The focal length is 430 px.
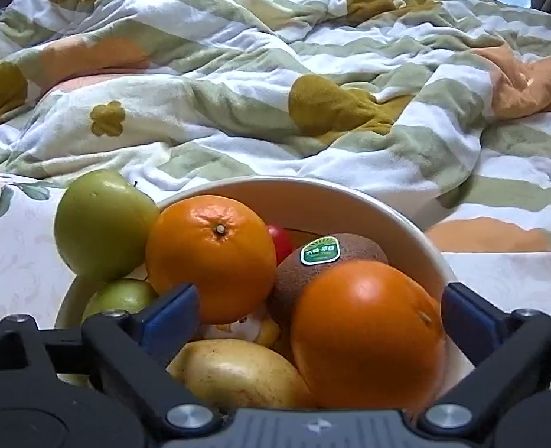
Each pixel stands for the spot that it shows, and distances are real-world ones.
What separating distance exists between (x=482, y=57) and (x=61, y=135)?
69.0cm

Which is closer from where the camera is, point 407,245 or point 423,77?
point 407,245

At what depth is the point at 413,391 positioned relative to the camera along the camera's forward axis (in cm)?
12.7

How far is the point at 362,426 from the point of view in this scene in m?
0.058

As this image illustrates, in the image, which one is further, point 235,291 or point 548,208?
point 548,208

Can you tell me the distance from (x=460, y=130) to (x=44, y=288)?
513mm

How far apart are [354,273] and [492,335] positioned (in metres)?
0.053

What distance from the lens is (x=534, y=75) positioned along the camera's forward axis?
61.0cm

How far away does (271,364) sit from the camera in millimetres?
148

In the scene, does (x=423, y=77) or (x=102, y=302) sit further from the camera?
(x=423, y=77)

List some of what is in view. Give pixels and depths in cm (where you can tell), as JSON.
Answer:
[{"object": "cream bowl", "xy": [388, 214], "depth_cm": 21.8}, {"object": "yellow fruit", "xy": [241, 377], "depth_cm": 14.0}, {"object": "large orange", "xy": [365, 336], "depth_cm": 12.6}, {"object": "kiwi", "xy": [332, 259]}]

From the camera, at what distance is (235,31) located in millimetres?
760

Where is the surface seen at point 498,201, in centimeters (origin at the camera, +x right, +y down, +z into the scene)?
(26.9, -2.3, 48.6)

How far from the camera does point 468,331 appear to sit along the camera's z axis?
4.28 inches

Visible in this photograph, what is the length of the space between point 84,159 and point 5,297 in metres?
0.415

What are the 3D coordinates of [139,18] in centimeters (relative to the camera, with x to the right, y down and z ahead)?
(-26.0, -37.2, 72.8)

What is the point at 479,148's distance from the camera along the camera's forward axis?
54.9cm

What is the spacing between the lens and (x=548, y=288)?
21.7cm
